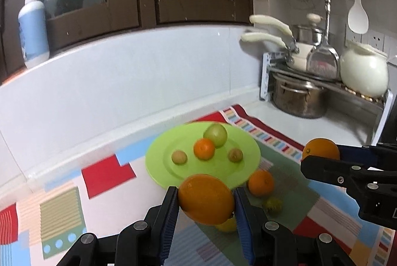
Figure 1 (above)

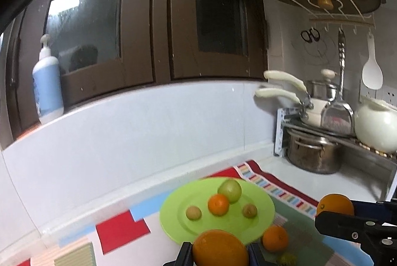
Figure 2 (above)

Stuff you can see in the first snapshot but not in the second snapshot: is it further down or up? down
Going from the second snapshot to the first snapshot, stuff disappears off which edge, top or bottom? top
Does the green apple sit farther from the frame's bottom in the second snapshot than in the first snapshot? no
